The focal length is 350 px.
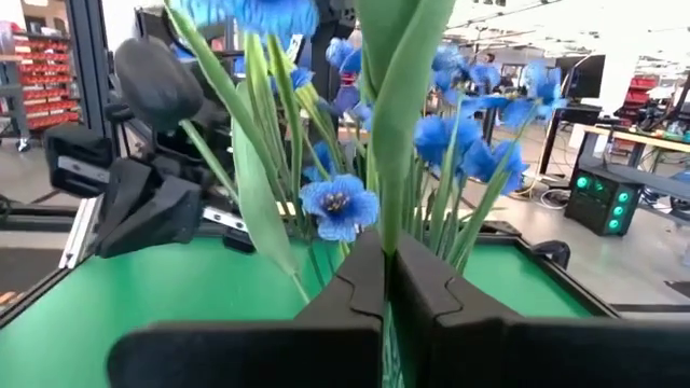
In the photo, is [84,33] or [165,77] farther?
[84,33]

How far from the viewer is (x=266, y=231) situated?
0.550ft

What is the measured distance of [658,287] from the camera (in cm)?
214.8

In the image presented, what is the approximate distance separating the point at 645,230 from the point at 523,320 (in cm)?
395.2

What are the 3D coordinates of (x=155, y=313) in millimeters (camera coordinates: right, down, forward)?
(-223, 144, 411)

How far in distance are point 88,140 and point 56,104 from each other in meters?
4.408

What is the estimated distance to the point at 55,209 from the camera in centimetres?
61.1

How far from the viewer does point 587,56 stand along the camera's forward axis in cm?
336.7

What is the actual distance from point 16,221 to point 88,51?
1.033 feet

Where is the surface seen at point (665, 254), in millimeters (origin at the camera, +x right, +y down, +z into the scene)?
(2406, 471, 2583)

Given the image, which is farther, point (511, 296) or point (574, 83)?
point (574, 83)

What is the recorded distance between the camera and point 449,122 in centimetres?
16.6

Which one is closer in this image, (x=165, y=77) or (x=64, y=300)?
(x=165, y=77)

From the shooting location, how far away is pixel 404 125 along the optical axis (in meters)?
0.085

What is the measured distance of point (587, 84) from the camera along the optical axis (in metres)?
3.396

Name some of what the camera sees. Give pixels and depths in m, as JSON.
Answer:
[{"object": "near-black tulip", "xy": [159, 80], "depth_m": 0.170}]

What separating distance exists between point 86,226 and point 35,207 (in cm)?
18.0

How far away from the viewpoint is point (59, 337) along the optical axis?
1.202ft
